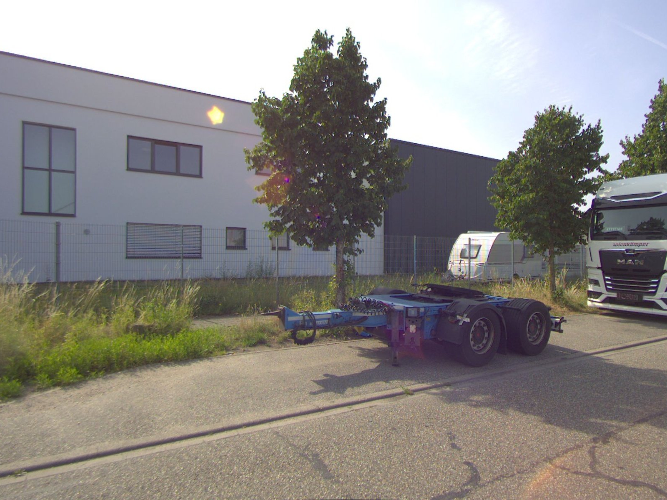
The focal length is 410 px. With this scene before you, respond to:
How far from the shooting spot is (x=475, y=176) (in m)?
29.8

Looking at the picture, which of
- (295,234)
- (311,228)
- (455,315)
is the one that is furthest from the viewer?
(311,228)

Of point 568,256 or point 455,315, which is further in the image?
point 568,256

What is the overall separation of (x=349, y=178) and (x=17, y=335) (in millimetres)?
6175

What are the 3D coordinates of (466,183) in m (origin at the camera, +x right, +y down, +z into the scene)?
(9.67, -4.60, 29.33)

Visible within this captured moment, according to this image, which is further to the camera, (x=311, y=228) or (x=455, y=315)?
(x=311, y=228)

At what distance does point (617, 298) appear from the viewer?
10496 mm

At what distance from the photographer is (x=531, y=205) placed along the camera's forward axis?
1201 centimetres

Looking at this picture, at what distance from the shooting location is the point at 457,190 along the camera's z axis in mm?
28959

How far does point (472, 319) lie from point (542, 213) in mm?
7111

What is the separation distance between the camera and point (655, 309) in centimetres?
967

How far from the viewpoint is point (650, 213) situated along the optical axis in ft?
32.7

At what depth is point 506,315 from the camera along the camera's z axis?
655 cm

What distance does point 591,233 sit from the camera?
11.0 metres

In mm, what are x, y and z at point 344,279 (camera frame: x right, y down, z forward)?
(235, 588, 8517)

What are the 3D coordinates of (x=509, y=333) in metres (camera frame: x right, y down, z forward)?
(2.82, 1.29, 6.44)

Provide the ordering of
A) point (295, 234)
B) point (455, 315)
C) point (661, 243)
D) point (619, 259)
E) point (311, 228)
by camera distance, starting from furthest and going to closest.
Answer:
point (619, 259), point (661, 243), point (311, 228), point (295, 234), point (455, 315)

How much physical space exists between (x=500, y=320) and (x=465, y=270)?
8915 millimetres

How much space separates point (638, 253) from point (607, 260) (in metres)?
0.69

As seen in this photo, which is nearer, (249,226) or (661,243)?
(661,243)

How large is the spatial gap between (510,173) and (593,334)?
5.96 m

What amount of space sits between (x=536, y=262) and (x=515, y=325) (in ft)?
51.2

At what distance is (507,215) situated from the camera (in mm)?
11821
